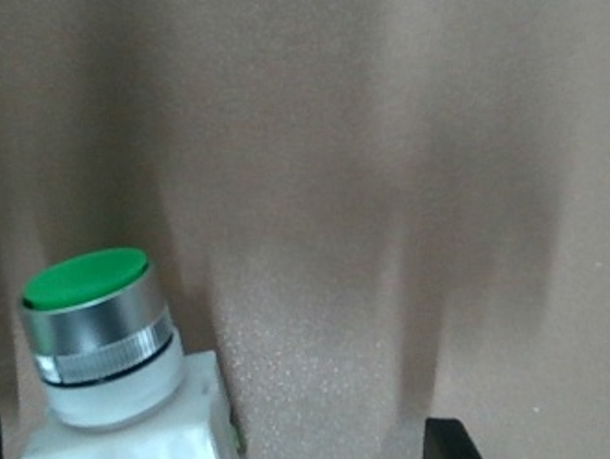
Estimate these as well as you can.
The white-bodied green button located at <115, 389> has a depth from the camera of 0.126 m.
The straight-line distance between the point at <104, 202> and the point at <237, 19> is 0.045 m.
The point at <237, 19> lies at roughly 0.136 m from the camera.
The estimated depth of the point at <329, 210> from the camera is 0.148 m.
Measured point to point, the white-bodied green button located at <115, 389> and the point at <329, 210> are 0.055 m apart.
In camera coordinates, the point at <398, 358> has a depth of 0.158 m.
The distance between the lens and the point at <326, 361> is 0.157 m.
The camera is separated from the point at <276, 421> by 0.160 m.
